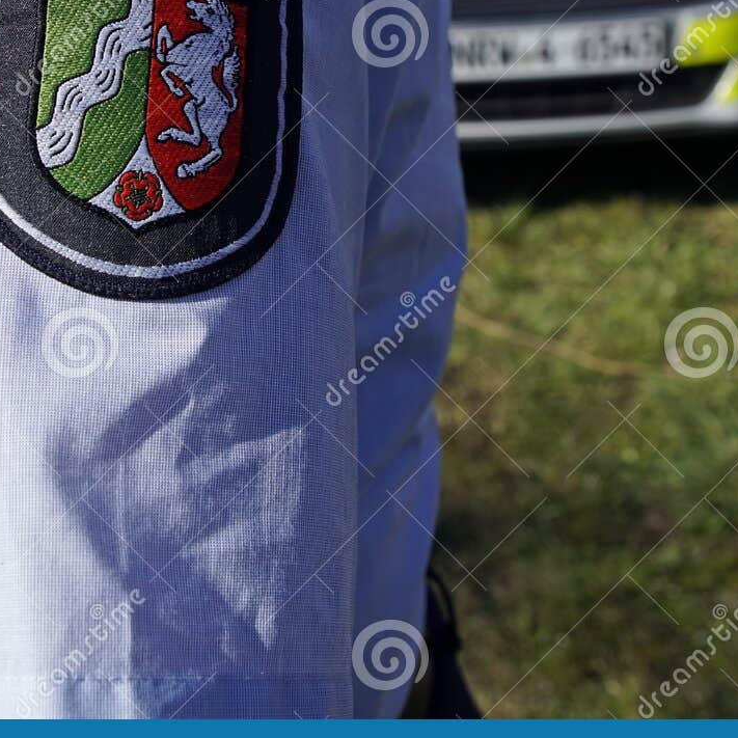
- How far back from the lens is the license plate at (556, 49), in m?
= 4.86
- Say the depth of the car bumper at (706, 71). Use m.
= 4.97
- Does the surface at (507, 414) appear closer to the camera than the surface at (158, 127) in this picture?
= No
